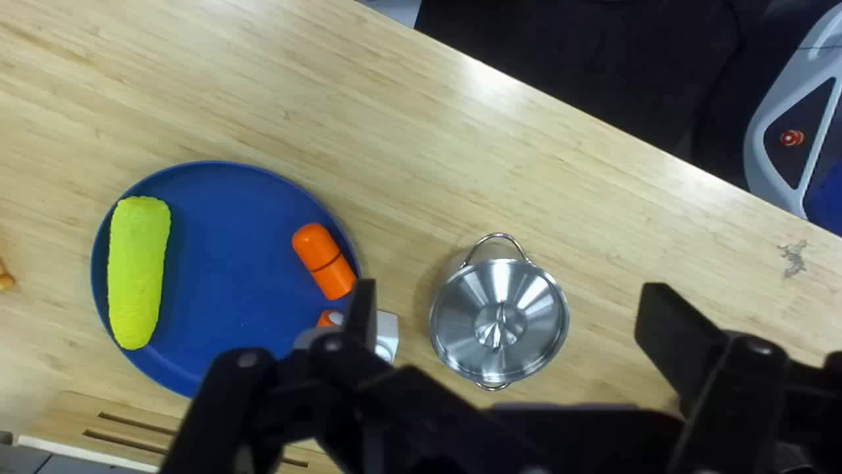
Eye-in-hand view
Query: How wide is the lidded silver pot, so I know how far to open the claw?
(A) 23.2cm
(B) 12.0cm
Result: B
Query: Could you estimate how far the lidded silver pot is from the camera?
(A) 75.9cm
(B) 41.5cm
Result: B
